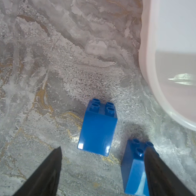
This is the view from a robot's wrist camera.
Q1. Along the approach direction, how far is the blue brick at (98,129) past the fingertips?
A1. Approximately 3 centimeters.

